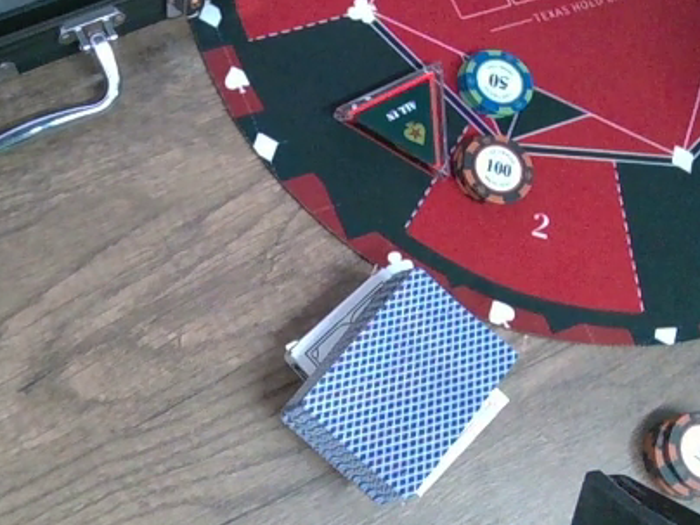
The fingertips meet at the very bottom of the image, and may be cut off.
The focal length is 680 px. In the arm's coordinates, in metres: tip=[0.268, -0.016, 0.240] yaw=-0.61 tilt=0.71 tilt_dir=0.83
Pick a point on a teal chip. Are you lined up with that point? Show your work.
Teal chip: pixel (494, 77)
Going straight down, the gripper lands at: (206, 480)
Gap right in the image ≈ 0.159 m
Gap up in the image ≈ 0.214 m
Image right, in the arm's axes = (cos(yaw), sin(yaw)) = (cos(-0.61), sin(-0.61)) = (0.820, -0.573)
Image up, in the arm's axes = (-sin(yaw), cos(yaw)) = (0.573, 0.820)
Move = gap right · image right + gap up · image up = 0.159 · (0.820, -0.573) + 0.214 · (0.573, 0.820) = (0.253, 0.084) m
New position = tip + move = (0.268, -0.016) + (0.253, 0.084) = (0.521, 0.068) m
Length of the move = √(0.253² + 0.084²) = 0.267 m
Lined up (within 0.02 m)? 0.267 ≥ 0.02, so no
